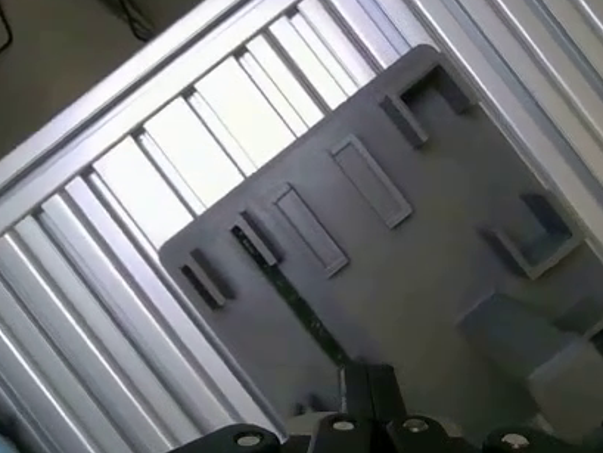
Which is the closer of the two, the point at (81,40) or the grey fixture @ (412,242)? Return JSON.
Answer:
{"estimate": "grey fixture @ (412,242)"}
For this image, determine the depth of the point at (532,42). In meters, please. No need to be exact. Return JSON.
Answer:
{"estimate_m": 0.34}
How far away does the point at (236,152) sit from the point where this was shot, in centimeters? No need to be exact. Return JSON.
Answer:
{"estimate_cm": 35}
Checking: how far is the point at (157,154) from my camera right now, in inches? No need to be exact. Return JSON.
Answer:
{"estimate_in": 14}
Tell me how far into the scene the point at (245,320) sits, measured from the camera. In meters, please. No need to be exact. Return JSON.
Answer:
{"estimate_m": 0.35}
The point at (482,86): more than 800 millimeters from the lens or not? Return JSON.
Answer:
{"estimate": false}
